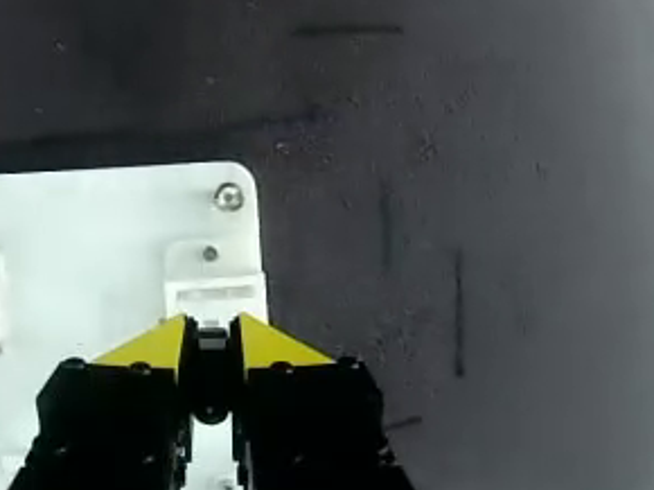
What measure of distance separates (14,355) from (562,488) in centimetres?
30.3

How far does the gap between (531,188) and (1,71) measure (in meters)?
0.225

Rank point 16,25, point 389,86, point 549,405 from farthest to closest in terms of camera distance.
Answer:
point 549,405 → point 389,86 → point 16,25

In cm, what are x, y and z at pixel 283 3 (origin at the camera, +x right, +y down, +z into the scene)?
(-1.4, -8.9, 16.1)

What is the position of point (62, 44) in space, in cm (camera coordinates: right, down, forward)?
(-9.2, -6.9, 13.8)

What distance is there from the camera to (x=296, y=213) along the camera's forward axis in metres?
0.173

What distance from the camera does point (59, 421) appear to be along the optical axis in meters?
0.064

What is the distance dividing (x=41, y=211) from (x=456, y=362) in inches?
6.93

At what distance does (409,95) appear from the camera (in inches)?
7.13

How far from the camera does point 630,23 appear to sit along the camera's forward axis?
0.224 m

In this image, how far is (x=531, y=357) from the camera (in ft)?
0.716

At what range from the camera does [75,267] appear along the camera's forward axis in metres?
0.143

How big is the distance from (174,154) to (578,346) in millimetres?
222

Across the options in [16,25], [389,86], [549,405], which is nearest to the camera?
[16,25]

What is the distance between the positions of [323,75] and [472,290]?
0.109 metres

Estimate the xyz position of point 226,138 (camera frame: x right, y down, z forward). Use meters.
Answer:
(-0.035, -0.037, 0.161)

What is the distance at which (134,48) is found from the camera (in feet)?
0.481

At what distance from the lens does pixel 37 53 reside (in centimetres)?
13.5

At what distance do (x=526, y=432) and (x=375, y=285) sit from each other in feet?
0.430

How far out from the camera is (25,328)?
139 millimetres

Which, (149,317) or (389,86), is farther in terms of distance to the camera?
(389,86)

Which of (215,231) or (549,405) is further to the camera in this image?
(549,405)
